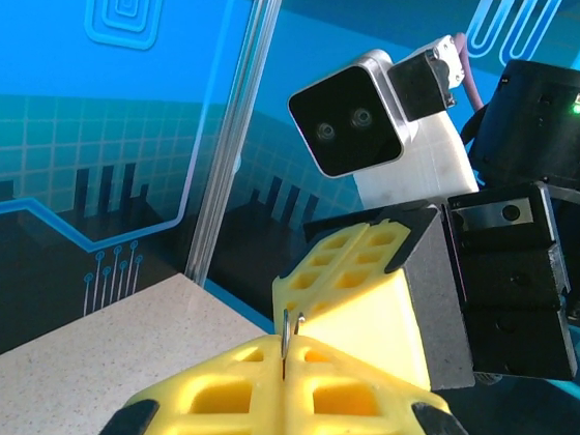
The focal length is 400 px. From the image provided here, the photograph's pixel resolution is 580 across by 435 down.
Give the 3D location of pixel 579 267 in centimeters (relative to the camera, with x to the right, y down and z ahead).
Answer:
(14.6, 2.5, 20.5)

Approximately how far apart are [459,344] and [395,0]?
2.068 feet

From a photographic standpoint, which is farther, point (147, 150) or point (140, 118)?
point (147, 150)

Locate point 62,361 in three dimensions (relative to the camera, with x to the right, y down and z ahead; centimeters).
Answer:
(-35.9, 22.8, 62.5)

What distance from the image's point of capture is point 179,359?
0.704 metres

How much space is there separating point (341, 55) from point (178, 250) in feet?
1.701

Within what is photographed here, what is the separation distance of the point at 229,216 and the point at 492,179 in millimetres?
723

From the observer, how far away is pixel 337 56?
2.254ft

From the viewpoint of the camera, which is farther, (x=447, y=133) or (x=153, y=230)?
(x=153, y=230)

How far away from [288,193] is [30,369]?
51.9cm

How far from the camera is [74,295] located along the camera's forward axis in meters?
0.678

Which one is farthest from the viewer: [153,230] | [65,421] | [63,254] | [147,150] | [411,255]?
[153,230]

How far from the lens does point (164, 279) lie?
2.906ft

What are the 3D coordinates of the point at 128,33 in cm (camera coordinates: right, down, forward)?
(-22.2, -25.3, 54.1)

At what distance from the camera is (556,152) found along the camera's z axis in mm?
188

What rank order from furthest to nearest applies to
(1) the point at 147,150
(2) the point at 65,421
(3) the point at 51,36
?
1. (1) the point at 147,150
2. (2) the point at 65,421
3. (3) the point at 51,36

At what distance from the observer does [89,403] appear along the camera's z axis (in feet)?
1.904

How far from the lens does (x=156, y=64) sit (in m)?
0.603

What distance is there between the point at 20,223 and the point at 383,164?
1.800 ft

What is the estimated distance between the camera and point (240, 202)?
34.01 inches

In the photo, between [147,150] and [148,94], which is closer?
[148,94]

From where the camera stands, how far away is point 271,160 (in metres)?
0.801

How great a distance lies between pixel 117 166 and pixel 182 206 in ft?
0.677
